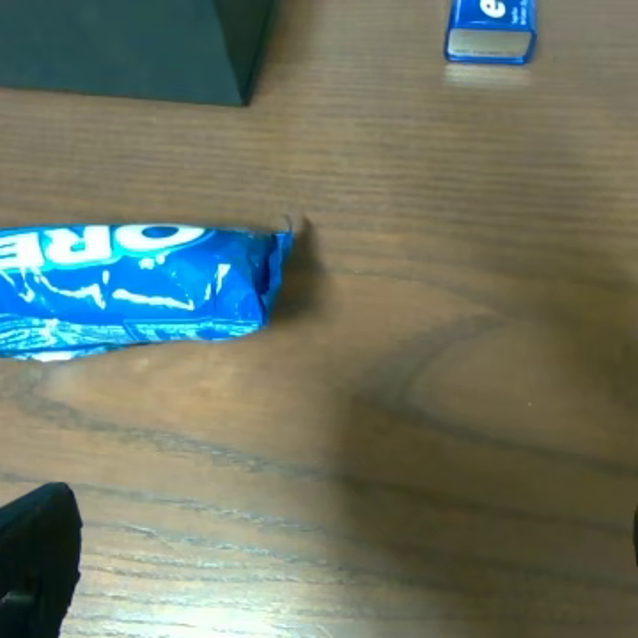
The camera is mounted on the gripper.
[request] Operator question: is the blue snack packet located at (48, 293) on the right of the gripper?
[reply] no
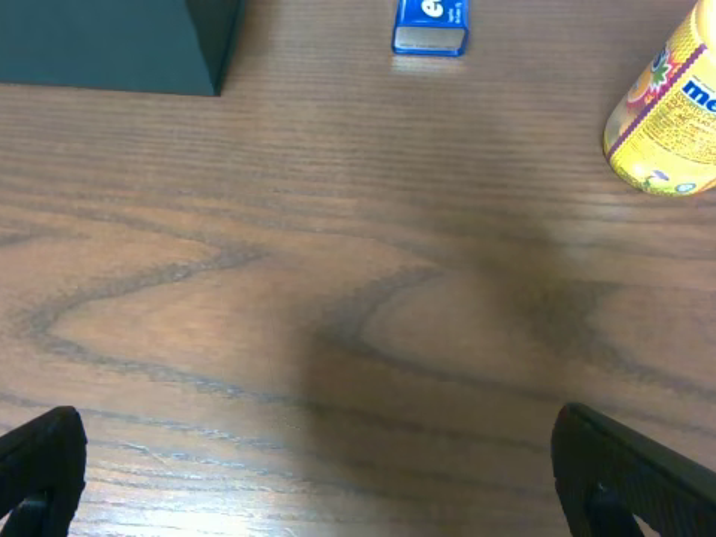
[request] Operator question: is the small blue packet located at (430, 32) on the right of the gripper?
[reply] yes
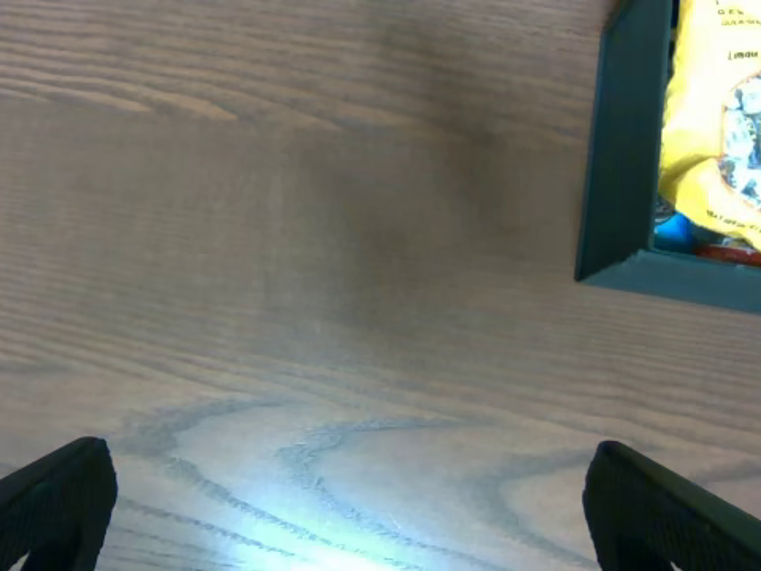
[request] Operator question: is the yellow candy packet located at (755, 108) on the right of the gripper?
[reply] yes
